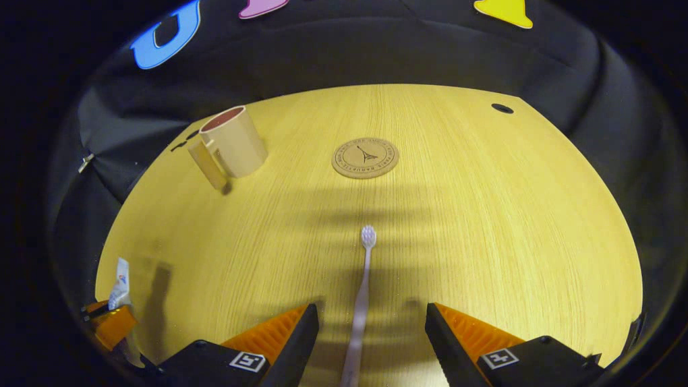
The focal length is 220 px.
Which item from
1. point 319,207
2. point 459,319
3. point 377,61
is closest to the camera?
point 459,319

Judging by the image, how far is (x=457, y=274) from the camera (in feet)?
0.54

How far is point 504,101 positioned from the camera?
0.41 m

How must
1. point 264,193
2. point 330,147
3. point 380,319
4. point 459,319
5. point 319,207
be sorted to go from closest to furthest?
point 459,319, point 380,319, point 319,207, point 264,193, point 330,147

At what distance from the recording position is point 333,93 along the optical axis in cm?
49.9

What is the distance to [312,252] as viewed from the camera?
205 millimetres

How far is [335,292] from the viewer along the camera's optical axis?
0.17 meters

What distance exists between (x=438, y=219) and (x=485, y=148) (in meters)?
0.18

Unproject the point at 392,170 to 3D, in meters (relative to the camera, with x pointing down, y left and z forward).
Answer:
(-0.033, -0.061, 0.268)

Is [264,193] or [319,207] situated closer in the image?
[319,207]

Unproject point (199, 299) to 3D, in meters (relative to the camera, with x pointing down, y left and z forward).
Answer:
(0.129, 0.171, 0.180)

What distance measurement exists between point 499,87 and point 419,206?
0.54m

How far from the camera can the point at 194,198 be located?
0.995 feet

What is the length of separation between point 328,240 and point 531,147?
0.38 metres

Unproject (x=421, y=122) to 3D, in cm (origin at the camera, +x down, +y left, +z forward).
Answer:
(-14.4, -13.2, 34.6)

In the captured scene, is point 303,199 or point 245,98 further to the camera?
point 245,98

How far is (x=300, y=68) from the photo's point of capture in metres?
0.47

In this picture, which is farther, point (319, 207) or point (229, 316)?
point (319, 207)

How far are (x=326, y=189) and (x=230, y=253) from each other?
14.4 cm

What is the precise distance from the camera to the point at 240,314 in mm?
166

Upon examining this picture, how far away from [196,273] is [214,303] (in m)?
0.06

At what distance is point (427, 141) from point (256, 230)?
0.894 feet

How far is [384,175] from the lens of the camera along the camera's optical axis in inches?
10.39
